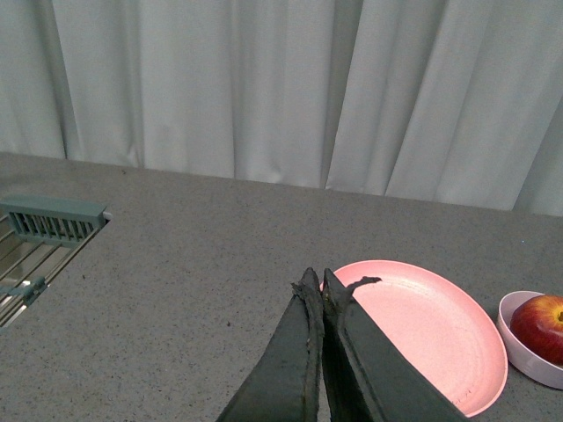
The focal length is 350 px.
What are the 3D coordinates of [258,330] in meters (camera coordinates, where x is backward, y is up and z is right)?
(-0.435, -0.141, -0.028)

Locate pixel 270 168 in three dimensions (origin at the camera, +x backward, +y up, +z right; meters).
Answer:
(-0.754, 0.103, -0.022)

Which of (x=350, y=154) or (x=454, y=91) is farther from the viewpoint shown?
(x=350, y=154)

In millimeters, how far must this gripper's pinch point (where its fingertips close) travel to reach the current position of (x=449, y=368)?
383

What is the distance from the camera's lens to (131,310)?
1.485ft

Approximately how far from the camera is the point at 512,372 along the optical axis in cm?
40.8

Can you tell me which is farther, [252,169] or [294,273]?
[252,169]

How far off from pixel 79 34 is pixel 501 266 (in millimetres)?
852

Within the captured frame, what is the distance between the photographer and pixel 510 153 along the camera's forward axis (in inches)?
25.88

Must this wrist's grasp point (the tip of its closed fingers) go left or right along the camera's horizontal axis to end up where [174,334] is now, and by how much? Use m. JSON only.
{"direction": "left", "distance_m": 0.139}

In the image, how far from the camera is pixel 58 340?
0.41 m

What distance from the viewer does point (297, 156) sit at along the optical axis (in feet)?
2.39

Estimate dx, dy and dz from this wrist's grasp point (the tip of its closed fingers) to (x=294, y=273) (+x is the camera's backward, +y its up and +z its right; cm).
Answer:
(-42.4, -6.8, 1.0)

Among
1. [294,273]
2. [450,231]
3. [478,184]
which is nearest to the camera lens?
[294,273]

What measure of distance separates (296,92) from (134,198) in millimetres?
371

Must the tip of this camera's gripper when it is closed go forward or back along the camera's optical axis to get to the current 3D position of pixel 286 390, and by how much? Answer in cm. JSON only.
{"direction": "back", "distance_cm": 4.3}

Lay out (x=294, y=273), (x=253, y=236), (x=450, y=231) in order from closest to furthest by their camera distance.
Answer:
(x=294, y=273), (x=253, y=236), (x=450, y=231)

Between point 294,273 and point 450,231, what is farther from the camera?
point 450,231

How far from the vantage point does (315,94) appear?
0.65 metres

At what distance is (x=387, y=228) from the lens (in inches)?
25.32

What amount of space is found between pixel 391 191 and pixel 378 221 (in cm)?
11.1

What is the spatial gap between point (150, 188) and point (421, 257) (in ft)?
1.74

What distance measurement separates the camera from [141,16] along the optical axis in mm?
623

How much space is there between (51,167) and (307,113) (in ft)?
1.89

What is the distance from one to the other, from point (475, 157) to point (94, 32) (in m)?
0.76

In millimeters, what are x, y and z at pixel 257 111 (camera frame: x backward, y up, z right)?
(-696, 209, -47)

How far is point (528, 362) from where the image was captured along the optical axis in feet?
1.28
